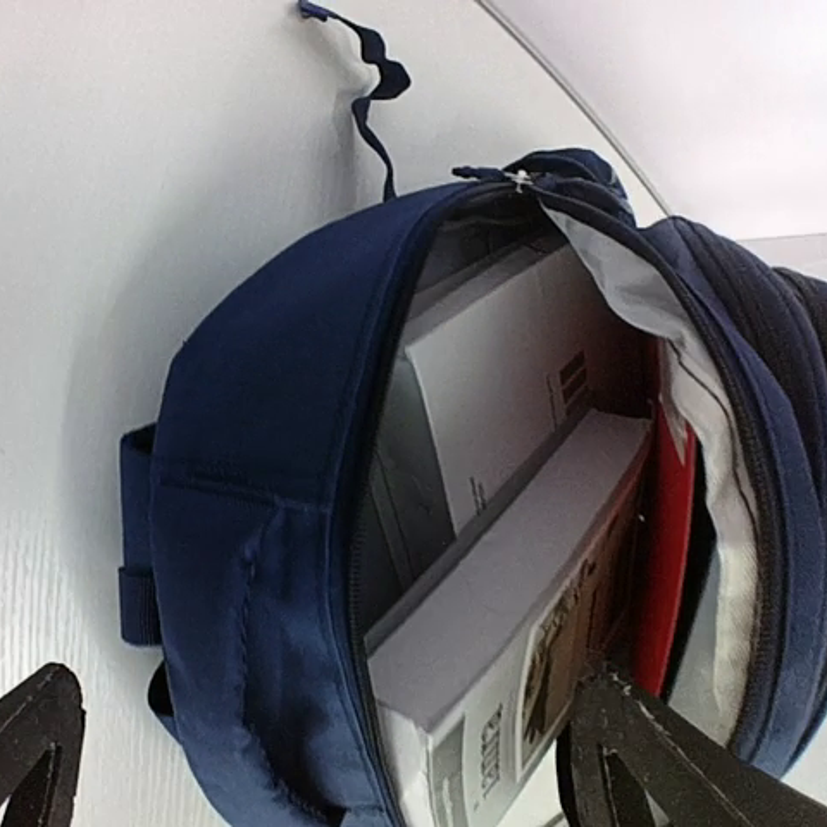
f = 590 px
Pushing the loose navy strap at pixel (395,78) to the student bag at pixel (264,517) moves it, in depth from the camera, closer
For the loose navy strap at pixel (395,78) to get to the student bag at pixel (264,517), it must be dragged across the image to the left.
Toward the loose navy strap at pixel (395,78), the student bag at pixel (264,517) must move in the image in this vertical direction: up.
